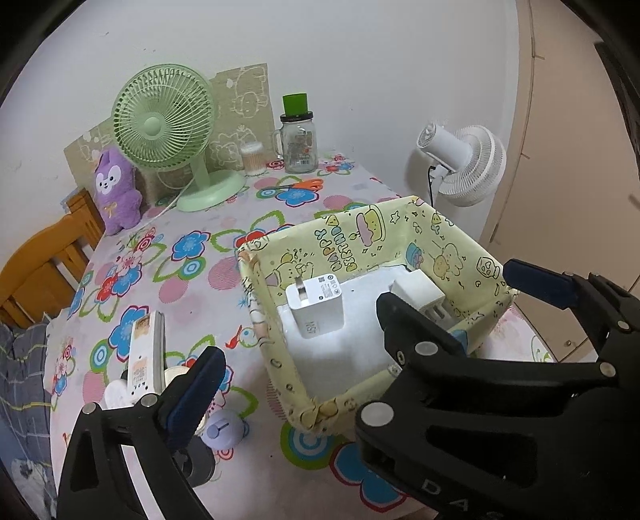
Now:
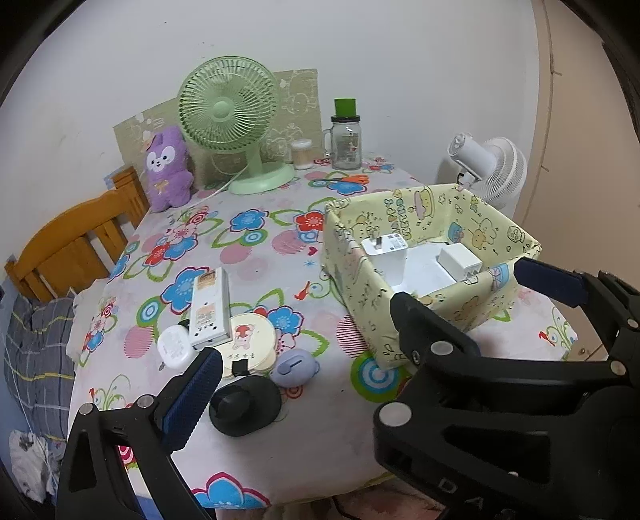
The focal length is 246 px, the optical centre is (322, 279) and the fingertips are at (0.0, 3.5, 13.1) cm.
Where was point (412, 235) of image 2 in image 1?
[358, 264]
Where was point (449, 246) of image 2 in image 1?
[405, 274]
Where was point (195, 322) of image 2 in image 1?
[131, 378]
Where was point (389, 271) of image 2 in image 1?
[322, 320]
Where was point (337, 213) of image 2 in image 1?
[251, 258]
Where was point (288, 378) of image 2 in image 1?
[217, 442]
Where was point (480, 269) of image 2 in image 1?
[442, 303]
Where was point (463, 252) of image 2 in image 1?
[419, 286]
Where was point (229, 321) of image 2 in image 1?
[162, 377]
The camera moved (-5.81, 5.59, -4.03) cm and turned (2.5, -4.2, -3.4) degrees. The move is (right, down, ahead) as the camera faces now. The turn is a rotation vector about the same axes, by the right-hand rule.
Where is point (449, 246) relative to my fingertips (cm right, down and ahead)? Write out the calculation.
Same point in image 1: (405, 274)
Lens distortion: too large to triangulate
Depth by eye ≈ 28.5 cm
Right of the camera ≈ 16.4 cm
Down from the camera ≈ -4.3 cm
Offset = (right, down, depth) - fingertips = (16.4, -4.3, 28.5) - (0.0, 3.5, 13.1) = (16.4, -7.8, 15.4) cm
Is that point where the fingertips would close? no
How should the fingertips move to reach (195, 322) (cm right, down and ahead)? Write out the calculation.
Same point in image 1: (131, 378)
Lens distortion: too large to triangulate
Depth by eye ≈ 23.9 cm
Right of the camera ≈ -13.8 cm
Down from the camera ≈ 4.6 cm
Offset = (right, down, depth) - fingertips = (-13.8, 4.6, 23.9) - (0.0, 3.5, 13.1) = (-13.8, 1.1, 10.8) cm
Is that point where the fingertips would close? no
